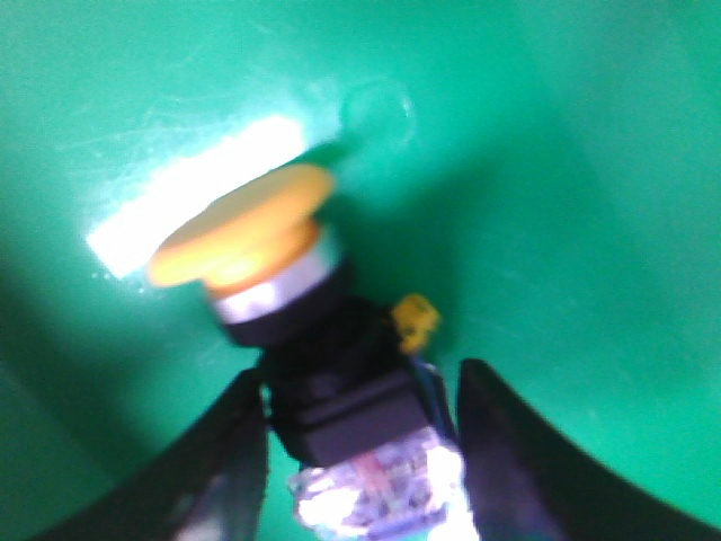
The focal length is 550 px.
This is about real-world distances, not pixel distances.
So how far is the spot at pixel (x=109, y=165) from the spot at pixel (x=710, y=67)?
I get 13.4 cm.
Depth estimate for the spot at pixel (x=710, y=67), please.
It's 12.2 cm away.
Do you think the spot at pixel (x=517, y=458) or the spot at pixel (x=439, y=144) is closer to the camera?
The spot at pixel (x=517, y=458) is closest.
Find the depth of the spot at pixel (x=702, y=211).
Its depth is about 13.1 cm.
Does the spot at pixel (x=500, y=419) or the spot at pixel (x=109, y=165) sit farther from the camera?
The spot at pixel (x=109, y=165).
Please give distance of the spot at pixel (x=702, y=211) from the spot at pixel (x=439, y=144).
They're about 6.4 cm apart.
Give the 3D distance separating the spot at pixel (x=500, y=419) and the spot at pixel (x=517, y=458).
~0.9 cm
